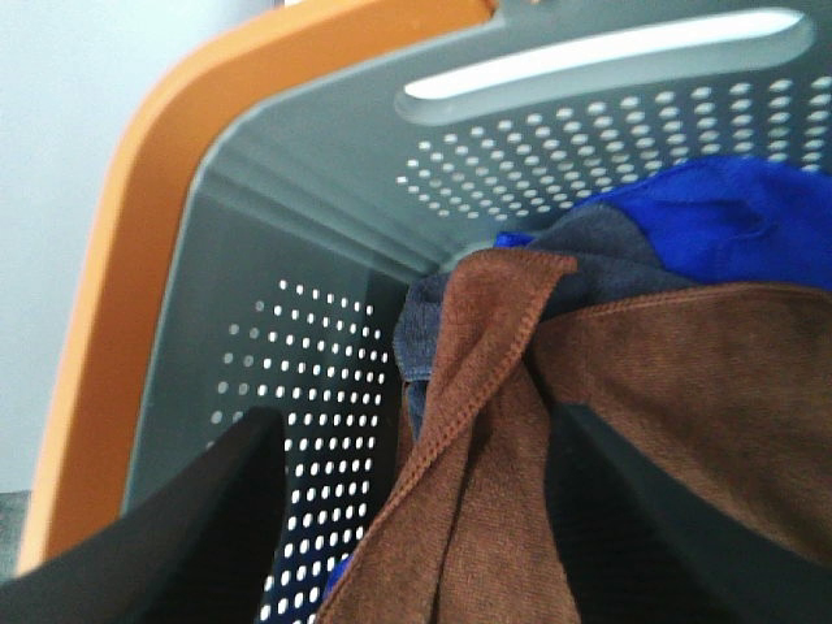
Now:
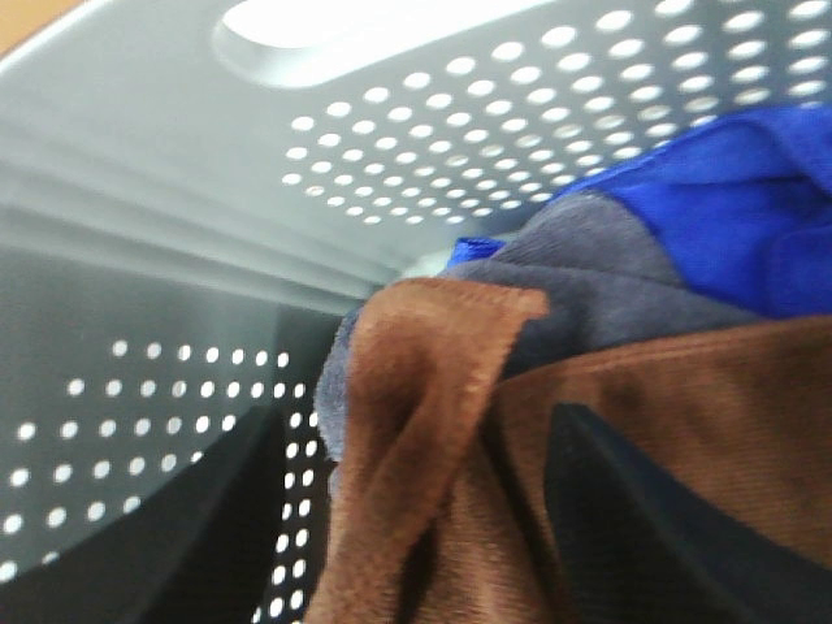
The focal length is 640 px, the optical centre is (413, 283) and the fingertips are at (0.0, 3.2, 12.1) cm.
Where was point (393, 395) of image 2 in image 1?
[473, 319]
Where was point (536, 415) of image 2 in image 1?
[559, 343]
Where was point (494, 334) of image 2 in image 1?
[545, 280]
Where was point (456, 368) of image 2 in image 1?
[520, 300]
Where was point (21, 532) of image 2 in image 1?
[225, 394]
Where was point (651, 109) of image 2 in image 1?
[648, 152]
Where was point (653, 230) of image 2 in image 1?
[643, 231]
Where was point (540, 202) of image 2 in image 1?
[565, 208]
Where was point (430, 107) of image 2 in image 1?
[509, 141]
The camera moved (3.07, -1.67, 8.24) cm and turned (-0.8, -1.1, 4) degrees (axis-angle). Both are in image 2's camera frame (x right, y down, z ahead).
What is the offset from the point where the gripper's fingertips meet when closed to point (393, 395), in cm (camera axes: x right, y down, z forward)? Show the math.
In image 1: (473, 319)
Lens distortion: small
Without the rotation = (473, 319) rotated by (0.8, 1.1, -4) degrees = (487, 305)
Disparity in x = 487 - 393 = 94 px
Pixels from centre = 487 - 413 = 74 px
Depth = (focal length * move right - pixels from centre * move ahead) / disparity = (640 * 3.07 - 74 * 8.24) / 94 = (1964.8 - 609.76) / 94 = 1355.04 / 94 = 14.4 cm
Right of the camera = (x - centre x) * depth / focal length = (393 - 413) * 14.4 / 640 = -0.5 cm
Down from the camera = (y - centre y) * depth / focal length = (395 - 283) * 14.4 / 640 = 2.5 cm
From the fingertips = (right, down, depth) - fingertips = (-0.5, 2.5, 14.4) - (0.0, 3.2, 12.1) = (-0.5, -0.7, 2.3) cm
Between the fingers? no
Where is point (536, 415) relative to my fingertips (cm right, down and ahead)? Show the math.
In image 1: (559, 343)
Lens distortion: small
Without the rotation = (559, 343) rotated by (0.8, 1.1, -4) degrees = (575, 323)
Disparity in y = 323 - 415 = -92 px
Pixels from centre = 323 - 283 = 40 px
Depth = (focal length * move down - pixels from centre * move ahead) / disparity = (640 * (-1.67) - 40 * 8.24) / (-92) = (-1068.8 - 329.6) / (-92) = -1398.4 / (-92) = 15.2 cm
Right of the camera = (x - centre x) * depth / focal length = (536 - 413) * 15.2 / 640 = 2.9 cm
Down from the camera = (y - centre y) * depth / focal length = (415 - 283) * 15.2 / 640 = 3.1 cm
From the fingertips = (right, down, depth) - fingertips = (2.9, 3.1, 15.2) - (0.0, 3.2, 12.1) = (2.9, -0.1, 3.1) cm
Between the fingers? no
